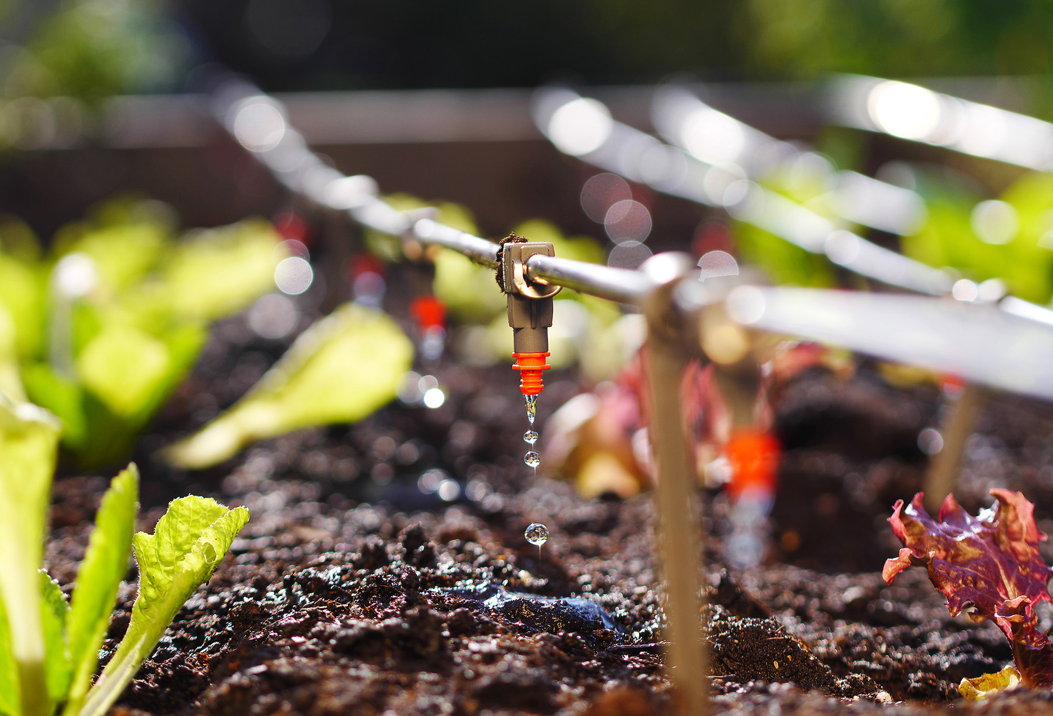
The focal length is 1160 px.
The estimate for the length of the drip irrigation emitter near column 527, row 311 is 4.2 cm.
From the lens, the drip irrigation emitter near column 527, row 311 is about 25.8 cm away.
